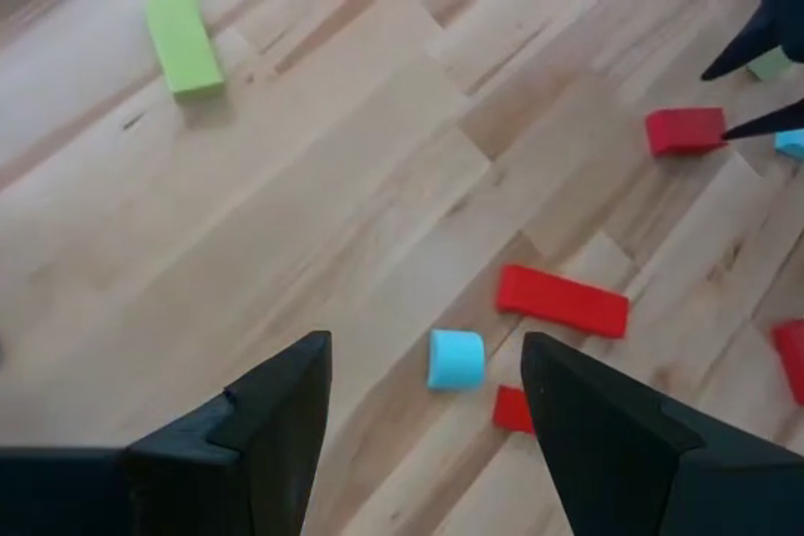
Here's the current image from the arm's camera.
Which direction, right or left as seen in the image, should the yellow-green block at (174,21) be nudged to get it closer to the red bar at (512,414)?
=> right
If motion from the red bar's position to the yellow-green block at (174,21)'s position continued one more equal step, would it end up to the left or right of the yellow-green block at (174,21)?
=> left
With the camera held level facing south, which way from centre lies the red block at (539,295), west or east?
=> west
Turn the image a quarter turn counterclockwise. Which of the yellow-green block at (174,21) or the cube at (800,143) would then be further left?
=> the yellow-green block
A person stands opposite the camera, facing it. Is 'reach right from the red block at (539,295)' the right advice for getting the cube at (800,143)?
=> no
